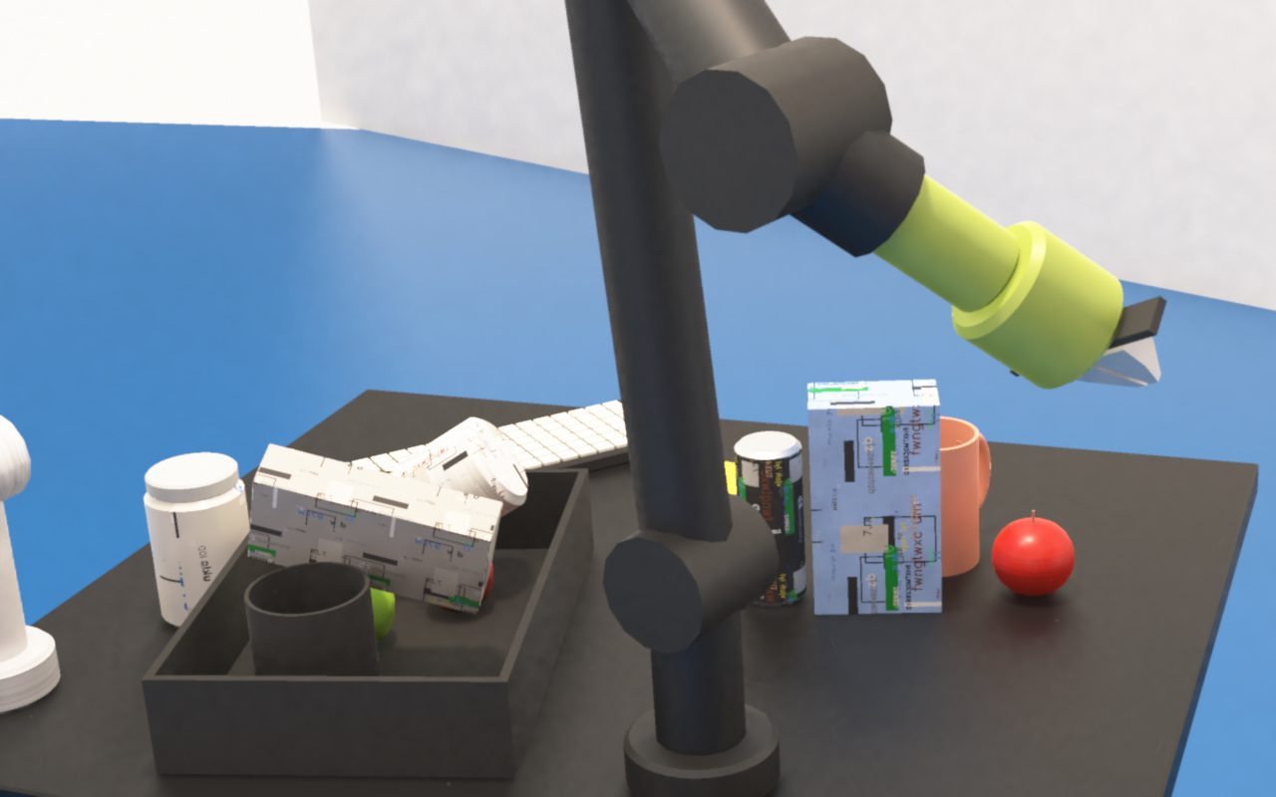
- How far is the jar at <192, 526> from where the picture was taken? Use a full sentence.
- Judging by eye, the jar at <192, 526> is 1.63 m from the camera.
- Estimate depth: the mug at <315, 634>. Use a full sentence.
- The mug at <315, 634> has a depth from the camera of 1.46 m.
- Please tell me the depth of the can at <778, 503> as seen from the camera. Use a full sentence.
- Looking through the camera, the can at <778, 503> is about 1.61 m away.
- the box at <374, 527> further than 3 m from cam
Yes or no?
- No
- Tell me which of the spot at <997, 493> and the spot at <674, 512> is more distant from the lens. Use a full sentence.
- Given the spot at <997, 493> and the spot at <674, 512>, the farther one from the lens is the spot at <997, 493>.
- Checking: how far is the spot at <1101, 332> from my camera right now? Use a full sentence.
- The spot at <1101, 332> appears at a camera distance of 1.05 m.
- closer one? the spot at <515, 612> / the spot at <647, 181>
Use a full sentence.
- Out of the spot at <515, 612> and the spot at <647, 181>, closest to the camera is the spot at <647, 181>.
